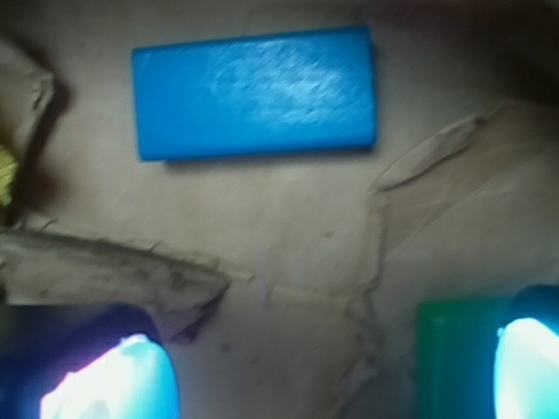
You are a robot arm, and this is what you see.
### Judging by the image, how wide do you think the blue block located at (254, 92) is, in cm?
2.9 centimetres

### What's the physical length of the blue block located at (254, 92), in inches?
2.4 inches

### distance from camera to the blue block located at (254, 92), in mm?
110 millimetres

